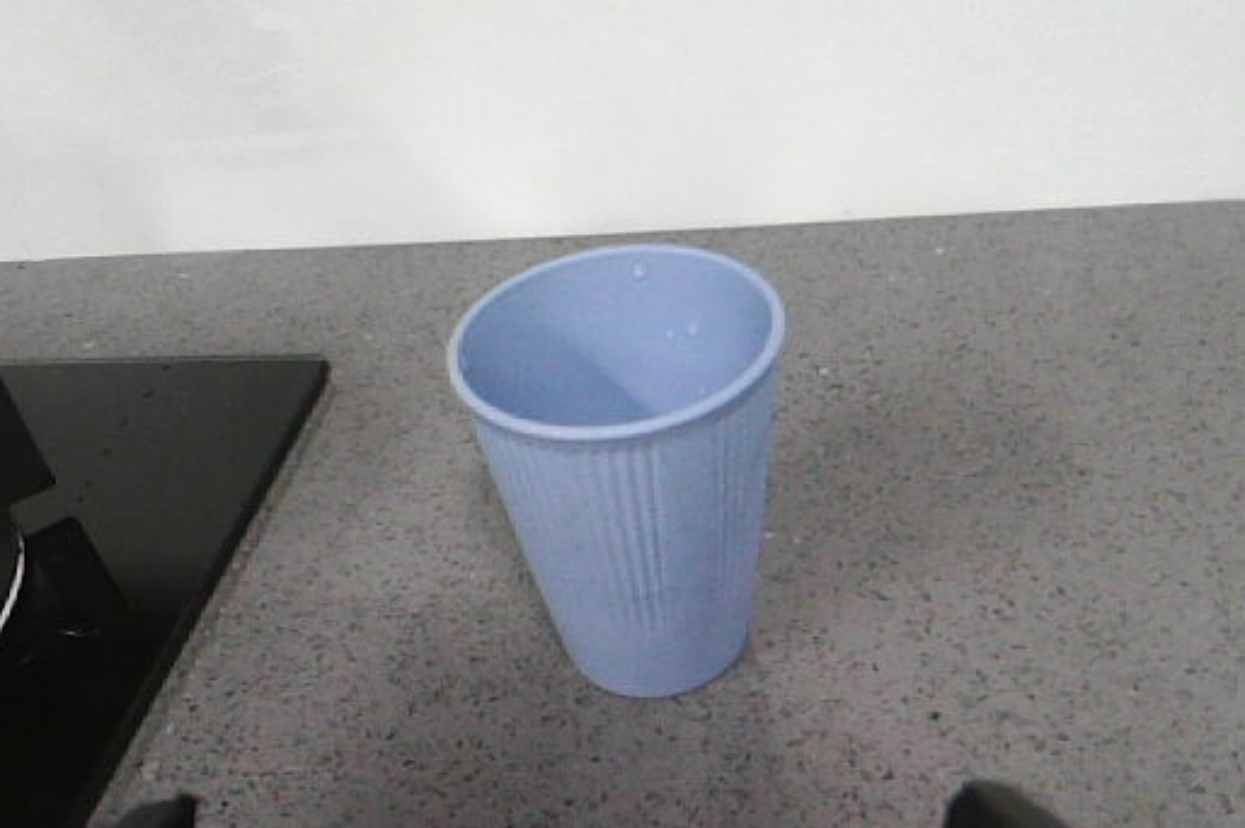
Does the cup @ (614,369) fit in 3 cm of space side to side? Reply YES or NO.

NO

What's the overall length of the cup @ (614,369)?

roughly 12 cm

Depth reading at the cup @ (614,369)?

roughly 33 cm

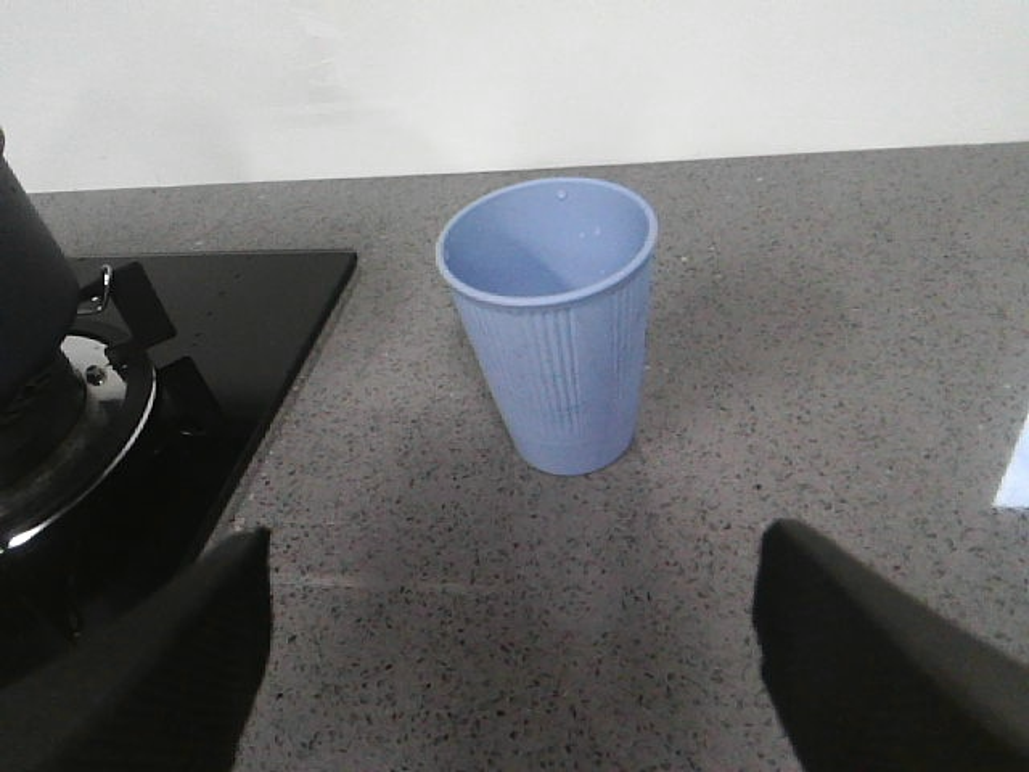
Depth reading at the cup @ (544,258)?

roughly 33 cm

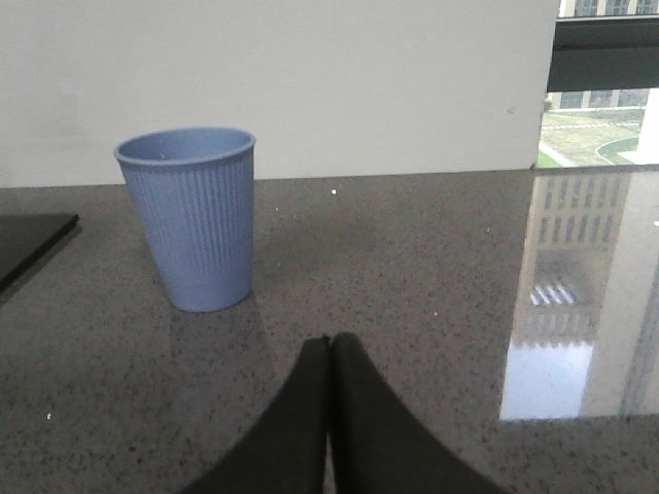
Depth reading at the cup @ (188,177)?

roughly 27 cm

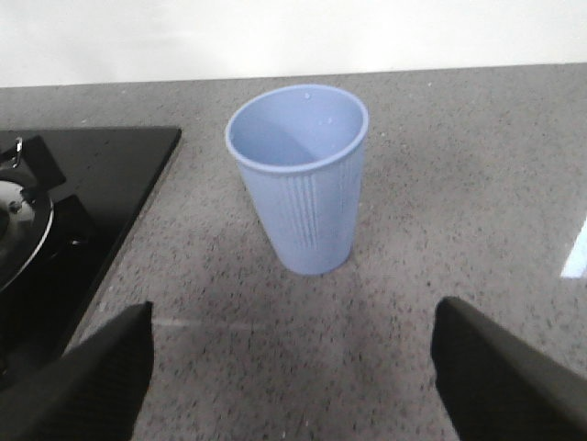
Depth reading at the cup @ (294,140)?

roughly 30 cm

